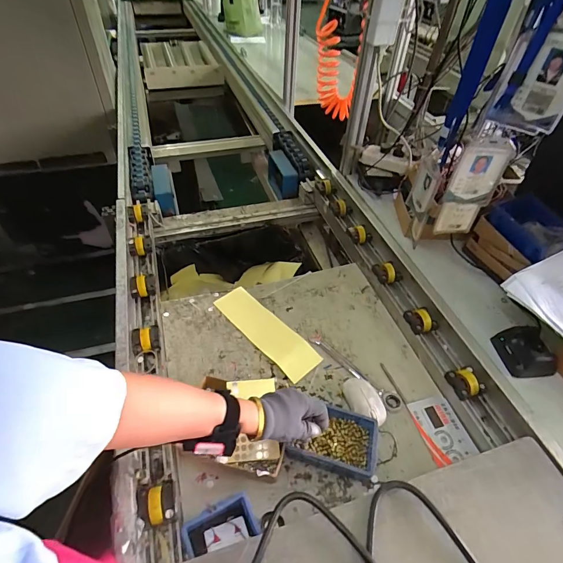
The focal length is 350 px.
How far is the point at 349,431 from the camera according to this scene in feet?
1.968

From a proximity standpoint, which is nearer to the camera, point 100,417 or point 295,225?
point 100,417

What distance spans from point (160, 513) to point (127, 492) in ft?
0.175

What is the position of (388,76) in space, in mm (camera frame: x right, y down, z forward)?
(289, -553, 959)

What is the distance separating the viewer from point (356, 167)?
1022 mm

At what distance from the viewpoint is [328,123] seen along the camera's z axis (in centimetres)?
135.5

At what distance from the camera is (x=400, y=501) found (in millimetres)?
486

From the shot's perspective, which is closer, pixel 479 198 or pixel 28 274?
pixel 479 198

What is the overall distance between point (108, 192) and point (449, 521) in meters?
1.361

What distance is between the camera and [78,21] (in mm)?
1015

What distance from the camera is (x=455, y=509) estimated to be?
490 mm

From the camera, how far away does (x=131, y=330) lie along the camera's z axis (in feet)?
2.213

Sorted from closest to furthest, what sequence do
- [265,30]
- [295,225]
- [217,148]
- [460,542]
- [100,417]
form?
1. [100,417]
2. [460,542]
3. [295,225]
4. [217,148]
5. [265,30]

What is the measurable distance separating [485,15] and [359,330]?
1.886 ft

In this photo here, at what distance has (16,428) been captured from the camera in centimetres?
22.9

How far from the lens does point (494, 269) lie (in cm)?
76.6

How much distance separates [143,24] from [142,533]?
8.912 ft

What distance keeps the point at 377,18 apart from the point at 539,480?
0.892 metres

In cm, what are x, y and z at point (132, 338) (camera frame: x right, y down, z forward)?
(-28.6, 11.0, 67.0)

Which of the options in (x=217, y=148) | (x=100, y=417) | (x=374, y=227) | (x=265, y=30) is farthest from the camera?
(x=265, y=30)

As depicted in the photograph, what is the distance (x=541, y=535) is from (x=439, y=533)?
0.449ft

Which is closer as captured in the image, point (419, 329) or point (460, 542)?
point (460, 542)

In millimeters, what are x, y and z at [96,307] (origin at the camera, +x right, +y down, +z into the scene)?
(-760, 109, 1434)
